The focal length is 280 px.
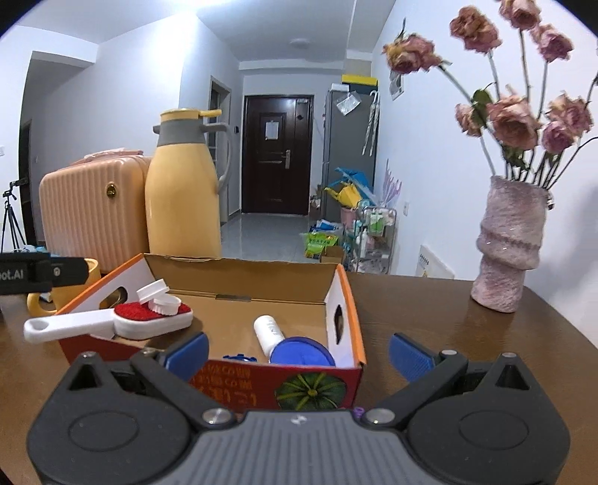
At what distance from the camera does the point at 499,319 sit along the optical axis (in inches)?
15.67

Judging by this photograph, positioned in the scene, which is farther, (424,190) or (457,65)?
(424,190)

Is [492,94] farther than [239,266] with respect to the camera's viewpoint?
Yes

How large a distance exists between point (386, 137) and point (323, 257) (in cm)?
126.3

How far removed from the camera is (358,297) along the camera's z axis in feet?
1.536

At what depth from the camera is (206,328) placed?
356mm

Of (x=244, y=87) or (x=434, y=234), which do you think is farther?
(x=244, y=87)

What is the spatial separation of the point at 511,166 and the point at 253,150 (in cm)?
454.3

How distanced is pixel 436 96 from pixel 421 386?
1.558 m

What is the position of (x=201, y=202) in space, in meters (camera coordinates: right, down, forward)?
(-0.167, -0.114, 0.438)

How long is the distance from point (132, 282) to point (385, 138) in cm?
251.9

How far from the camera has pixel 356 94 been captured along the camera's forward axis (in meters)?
2.475

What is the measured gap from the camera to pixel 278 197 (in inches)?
180.37

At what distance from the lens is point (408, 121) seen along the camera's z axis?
1.606m

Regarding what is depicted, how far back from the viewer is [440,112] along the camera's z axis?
43.47 inches

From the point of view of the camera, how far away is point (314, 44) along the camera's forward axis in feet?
9.557

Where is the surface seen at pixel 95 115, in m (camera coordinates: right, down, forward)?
(-2.389, -1.795, 2.193)

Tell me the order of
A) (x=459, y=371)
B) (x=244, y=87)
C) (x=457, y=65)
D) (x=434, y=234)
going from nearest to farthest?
(x=459, y=371) → (x=457, y=65) → (x=434, y=234) → (x=244, y=87)

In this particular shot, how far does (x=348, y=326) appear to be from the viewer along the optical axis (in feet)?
0.894

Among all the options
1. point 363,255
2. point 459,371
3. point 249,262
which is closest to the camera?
point 459,371

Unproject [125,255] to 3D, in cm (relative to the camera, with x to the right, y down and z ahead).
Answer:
(-32.8, -2.7, 44.7)

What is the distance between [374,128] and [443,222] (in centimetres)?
191.3

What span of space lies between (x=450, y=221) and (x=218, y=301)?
1.068m
